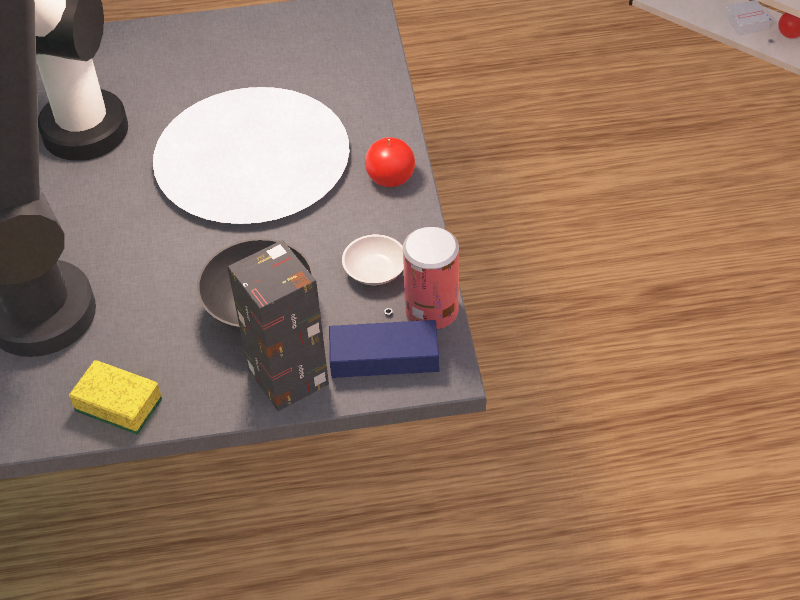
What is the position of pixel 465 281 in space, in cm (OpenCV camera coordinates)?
(12.6, -3.6, 249.0)

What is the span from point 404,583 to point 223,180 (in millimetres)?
744

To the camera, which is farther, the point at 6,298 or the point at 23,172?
the point at 6,298

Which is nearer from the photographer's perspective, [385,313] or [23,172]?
[23,172]

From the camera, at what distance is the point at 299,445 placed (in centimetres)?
226.0

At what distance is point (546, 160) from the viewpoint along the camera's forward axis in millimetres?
2696

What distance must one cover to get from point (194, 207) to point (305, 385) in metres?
0.34

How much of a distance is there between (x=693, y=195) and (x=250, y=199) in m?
1.20

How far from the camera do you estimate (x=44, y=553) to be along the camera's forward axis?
2138 mm

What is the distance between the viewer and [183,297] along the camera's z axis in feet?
5.34

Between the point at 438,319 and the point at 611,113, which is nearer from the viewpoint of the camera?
the point at 438,319

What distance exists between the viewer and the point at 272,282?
138.8 centimetres

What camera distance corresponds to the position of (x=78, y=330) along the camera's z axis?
1577 millimetres

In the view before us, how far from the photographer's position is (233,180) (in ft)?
5.75

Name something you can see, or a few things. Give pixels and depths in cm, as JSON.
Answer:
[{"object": "box", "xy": [280, 324], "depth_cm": 140.3}, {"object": "bowl", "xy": [373, 259], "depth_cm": 165.4}]

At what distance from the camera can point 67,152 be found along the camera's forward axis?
1.78m

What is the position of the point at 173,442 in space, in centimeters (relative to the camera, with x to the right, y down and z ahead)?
(-26.1, 16.4, 149.1)

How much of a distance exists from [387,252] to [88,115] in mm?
466
